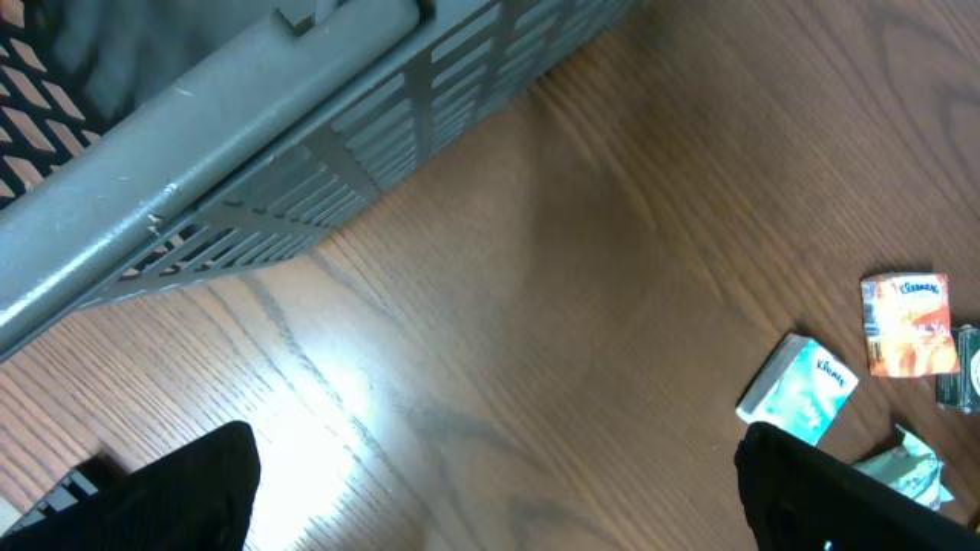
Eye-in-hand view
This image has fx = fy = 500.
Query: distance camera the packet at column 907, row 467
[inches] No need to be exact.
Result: 14 inches
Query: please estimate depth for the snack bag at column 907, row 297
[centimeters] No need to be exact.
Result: 35 centimeters
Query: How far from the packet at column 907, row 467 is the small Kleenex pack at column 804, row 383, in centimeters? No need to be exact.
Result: 10 centimeters
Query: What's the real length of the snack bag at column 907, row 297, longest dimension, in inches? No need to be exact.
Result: 3 inches
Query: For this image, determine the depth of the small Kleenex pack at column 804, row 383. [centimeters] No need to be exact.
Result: 35 centimeters
